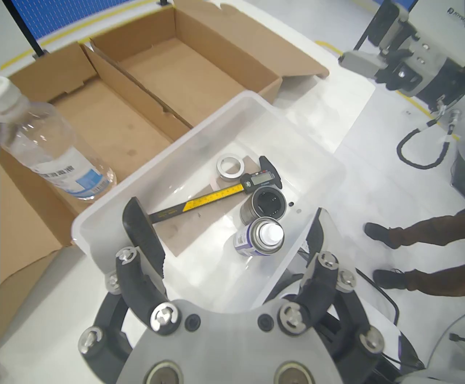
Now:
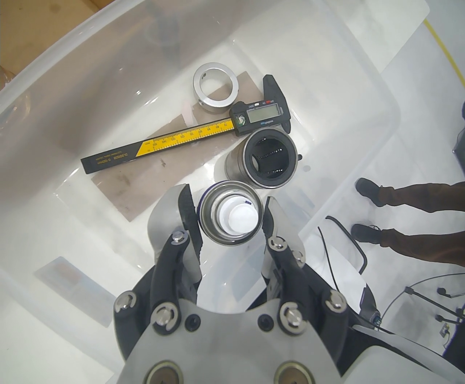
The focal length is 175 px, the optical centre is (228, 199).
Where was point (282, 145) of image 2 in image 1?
[275, 195]
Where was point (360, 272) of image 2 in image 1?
[395, 323]
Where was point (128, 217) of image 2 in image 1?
[175, 253]
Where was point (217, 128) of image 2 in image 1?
[233, 190]
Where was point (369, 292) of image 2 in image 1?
[406, 341]
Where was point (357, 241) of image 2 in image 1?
[382, 289]
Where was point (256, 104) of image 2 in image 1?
[256, 173]
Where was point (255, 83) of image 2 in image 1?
[254, 161]
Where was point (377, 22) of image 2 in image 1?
[332, 109]
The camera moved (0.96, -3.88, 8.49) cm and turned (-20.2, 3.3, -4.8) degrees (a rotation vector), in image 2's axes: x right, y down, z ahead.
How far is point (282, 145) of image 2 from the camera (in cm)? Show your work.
In image 1: (275, 195)
Lens distortion: small
Without the rotation = (275, 195) rotated by (20.2, -3.3, 4.8) degrees = (270, 135)
Parallax in x = 270 − 282 = -12 px
Pixels from centre = 270 − 228 = 42 px
Depth = (focal length × move right − pixels from centre × move ahead) / parallax = (175 × 0.96 − 42 × 8.49) / (-12) = (168 − 356.58) / (-12) = -188.58 / (-12) = 15.7 cm
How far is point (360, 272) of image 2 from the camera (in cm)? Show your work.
In image 1: (395, 323)
Lens distortion: too large to triangulate
Estimated depth ≈ 102.2 cm
